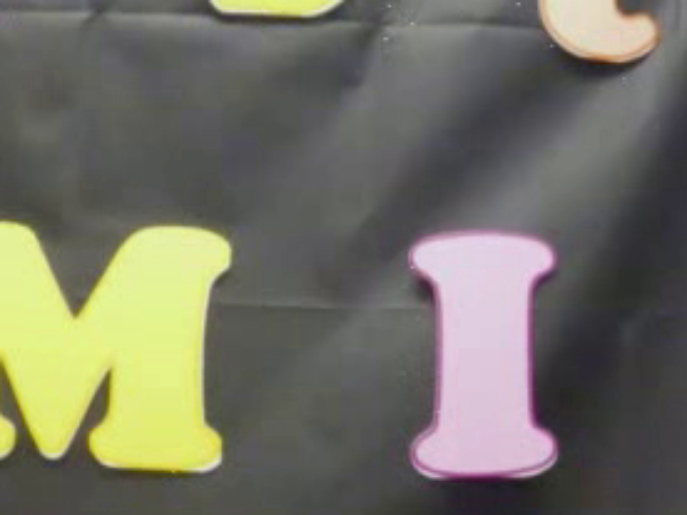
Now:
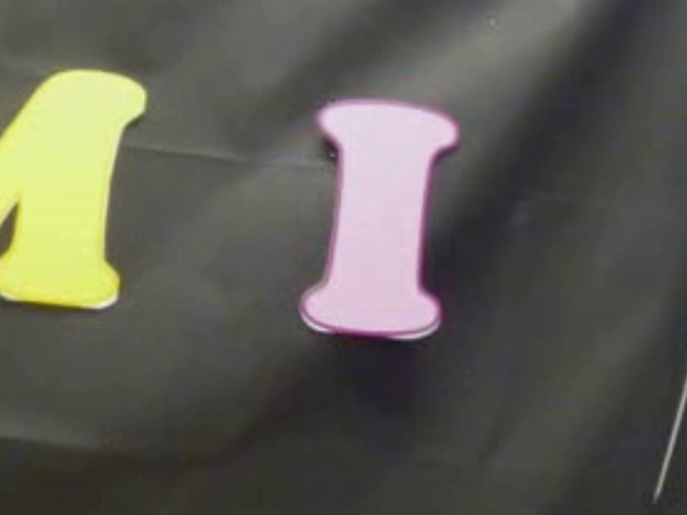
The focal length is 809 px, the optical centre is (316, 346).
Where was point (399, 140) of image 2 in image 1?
[496, 271]
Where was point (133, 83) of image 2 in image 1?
[216, 236]
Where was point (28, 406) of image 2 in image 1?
out of view
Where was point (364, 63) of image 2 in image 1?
[450, 191]
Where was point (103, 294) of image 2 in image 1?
[206, 457]
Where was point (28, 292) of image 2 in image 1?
[130, 459]
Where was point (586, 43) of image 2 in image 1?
[669, 142]
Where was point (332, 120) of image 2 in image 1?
[424, 257]
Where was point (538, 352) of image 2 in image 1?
[662, 470]
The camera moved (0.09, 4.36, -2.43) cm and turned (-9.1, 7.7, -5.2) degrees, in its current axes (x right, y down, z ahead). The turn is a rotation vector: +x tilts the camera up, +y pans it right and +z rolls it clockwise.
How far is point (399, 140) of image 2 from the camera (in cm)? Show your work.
Same point in image 1: (496, 271)
Lens distortion: too large to triangulate
Estimated depth ≈ 91.3 cm
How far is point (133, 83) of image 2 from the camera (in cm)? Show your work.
Same point in image 1: (216, 236)
Lens distortion: too large to triangulate
Estimated depth ≈ 86.5 cm
